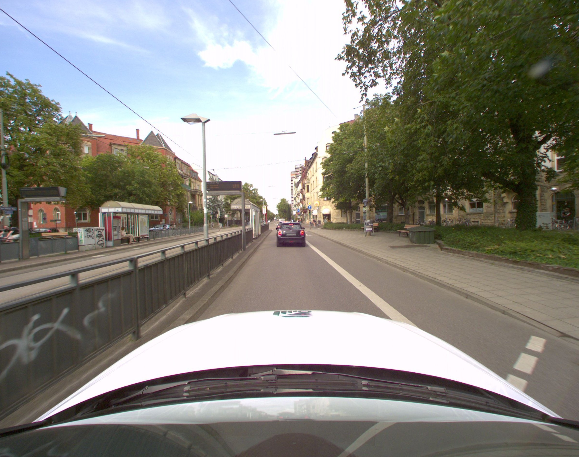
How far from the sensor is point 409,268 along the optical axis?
7.03 metres

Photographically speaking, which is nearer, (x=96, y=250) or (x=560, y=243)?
(x=560, y=243)

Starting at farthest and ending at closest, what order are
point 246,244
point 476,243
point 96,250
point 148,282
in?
point 96,250
point 246,244
point 476,243
point 148,282

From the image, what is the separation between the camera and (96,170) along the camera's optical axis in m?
29.0

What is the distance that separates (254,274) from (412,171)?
9.18 meters

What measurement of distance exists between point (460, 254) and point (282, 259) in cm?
626

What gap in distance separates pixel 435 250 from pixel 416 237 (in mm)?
2401

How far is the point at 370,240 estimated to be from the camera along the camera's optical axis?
14.9 m

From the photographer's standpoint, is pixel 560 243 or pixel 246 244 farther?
pixel 246 244

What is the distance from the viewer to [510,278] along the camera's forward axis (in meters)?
5.42

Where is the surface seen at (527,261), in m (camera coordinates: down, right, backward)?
(0.82, 6.10, -6.05)

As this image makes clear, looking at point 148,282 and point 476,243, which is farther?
point 476,243

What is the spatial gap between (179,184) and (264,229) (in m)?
25.9

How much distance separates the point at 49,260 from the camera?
380 inches

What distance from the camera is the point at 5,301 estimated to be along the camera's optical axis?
197 inches

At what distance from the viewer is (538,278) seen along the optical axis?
526cm

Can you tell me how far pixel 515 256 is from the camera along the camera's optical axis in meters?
6.57

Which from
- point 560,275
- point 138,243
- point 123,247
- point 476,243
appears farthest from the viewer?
point 138,243

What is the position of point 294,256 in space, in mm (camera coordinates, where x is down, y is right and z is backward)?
(1147, 203, -9951)

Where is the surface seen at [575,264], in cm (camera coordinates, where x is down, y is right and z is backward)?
(78, 639, -528)

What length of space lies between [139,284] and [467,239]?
9.87 metres

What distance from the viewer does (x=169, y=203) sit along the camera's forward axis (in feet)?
164

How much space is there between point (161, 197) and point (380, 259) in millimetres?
40766
